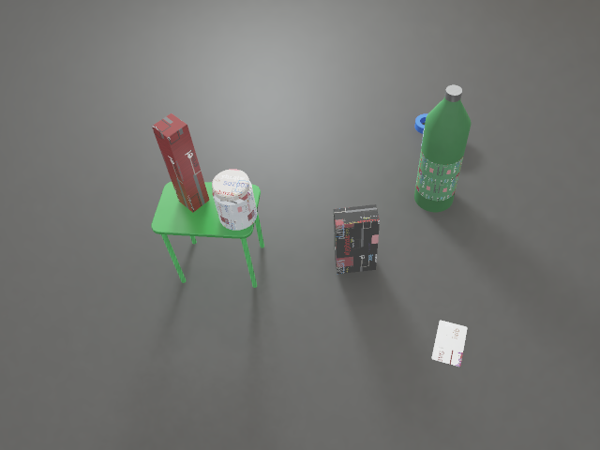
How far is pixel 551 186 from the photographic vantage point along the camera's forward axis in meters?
1.308

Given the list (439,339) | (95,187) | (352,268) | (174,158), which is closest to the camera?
(174,158)

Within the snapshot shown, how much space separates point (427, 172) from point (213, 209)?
0.457 meters

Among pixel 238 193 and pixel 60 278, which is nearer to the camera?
pixel 238 193

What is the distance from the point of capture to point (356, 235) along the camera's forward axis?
109.7cm

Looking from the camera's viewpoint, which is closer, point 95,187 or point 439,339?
point 439,339

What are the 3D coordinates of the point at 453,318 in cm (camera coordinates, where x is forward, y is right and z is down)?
(112.1, 30.2, 18.4)

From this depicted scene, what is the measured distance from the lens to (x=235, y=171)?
1.000m

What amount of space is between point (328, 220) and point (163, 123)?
1.572ft

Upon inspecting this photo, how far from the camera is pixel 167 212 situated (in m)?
1.081

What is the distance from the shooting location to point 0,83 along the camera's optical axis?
5.494 feet

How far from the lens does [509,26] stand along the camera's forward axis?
1.684 metres

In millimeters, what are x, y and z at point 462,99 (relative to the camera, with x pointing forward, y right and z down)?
(1504, 430, -331)

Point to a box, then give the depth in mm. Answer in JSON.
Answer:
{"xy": [355, 238], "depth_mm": 1104}

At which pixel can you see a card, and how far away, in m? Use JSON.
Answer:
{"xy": [449, 343], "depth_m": 1.088}

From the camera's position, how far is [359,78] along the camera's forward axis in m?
1.585

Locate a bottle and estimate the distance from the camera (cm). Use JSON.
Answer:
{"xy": [442, 152], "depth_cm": 113.4}

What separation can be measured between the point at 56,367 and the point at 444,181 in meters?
0.870

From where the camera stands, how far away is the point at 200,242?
1274 mm

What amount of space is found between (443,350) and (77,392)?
0.701 meters
